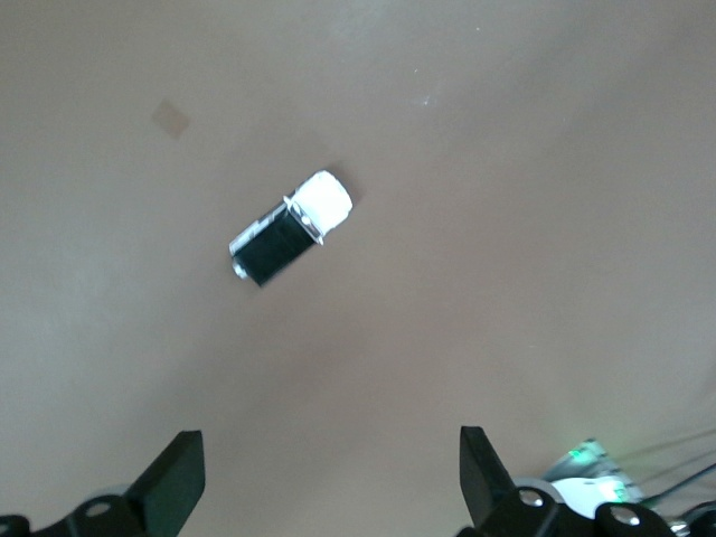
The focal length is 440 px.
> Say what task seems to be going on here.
The gripper seems to be getting ready to pick up the small toy vehicle.
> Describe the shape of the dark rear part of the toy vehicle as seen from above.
It is roughly rectangular.
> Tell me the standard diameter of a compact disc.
A standard compact disc is 120 mm in diameter.
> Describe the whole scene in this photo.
A small toy vehicle with a white front and a dark rear sits on a plain, brownish-grey surface. Two black gripper fingers reach in from the bottom corners. Near the bottom right, there is a device with glowing green lights and some dark cables.
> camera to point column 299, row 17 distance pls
15.7 inches
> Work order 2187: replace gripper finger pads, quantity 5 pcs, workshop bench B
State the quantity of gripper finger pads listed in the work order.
The work order lists 5 pcs.
